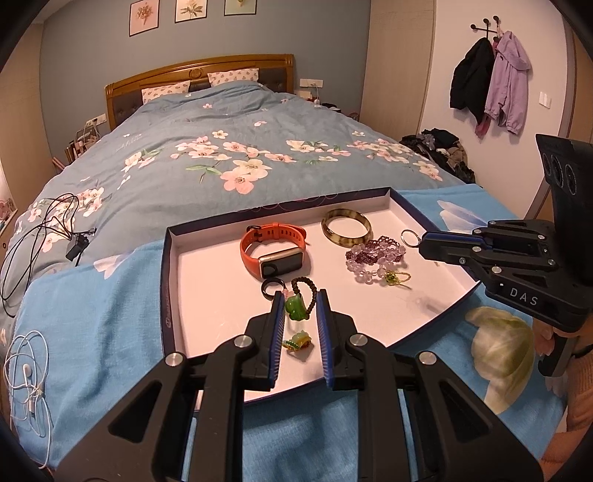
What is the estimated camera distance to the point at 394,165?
2.196 ft

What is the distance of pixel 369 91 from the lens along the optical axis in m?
2.06

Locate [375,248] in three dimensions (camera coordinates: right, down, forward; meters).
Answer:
(0.083, 0.010, 0.240)

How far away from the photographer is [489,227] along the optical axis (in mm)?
150

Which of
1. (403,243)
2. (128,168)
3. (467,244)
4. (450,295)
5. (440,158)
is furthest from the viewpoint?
(440,158)

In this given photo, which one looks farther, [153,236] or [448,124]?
[448,124]

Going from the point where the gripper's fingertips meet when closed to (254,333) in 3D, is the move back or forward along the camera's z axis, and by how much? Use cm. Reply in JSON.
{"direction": "back", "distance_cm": 4.1}

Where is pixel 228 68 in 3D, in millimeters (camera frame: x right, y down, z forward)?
(-623, -1486, 1514)

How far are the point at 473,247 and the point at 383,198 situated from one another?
0.642 ft

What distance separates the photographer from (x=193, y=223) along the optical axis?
0.23 metres

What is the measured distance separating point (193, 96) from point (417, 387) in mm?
1954

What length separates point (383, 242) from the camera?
0.839 ft

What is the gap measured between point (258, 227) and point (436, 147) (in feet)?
5.39

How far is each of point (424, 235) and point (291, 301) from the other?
0.12 metres

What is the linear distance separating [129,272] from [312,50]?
2448mm

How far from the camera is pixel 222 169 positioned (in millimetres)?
482

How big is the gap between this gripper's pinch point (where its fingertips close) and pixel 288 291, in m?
0.07

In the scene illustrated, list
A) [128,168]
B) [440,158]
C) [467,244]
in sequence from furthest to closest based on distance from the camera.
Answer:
[440,158] > [128,168] > [467,244]

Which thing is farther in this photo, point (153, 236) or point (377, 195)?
point (153, 236)

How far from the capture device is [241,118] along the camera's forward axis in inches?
41.77

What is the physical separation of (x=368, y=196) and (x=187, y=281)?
0.820 feet

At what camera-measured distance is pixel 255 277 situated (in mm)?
216

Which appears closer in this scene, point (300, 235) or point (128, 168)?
point (300, 235)

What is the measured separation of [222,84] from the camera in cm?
144.5

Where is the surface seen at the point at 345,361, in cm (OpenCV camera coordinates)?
(1.7, 4.5, 7.4)

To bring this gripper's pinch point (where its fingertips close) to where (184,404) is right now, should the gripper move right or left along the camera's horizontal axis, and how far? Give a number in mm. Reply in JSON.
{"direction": "left", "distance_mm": 39}

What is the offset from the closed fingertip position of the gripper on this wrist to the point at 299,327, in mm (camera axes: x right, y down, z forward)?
(0, 39, 49)
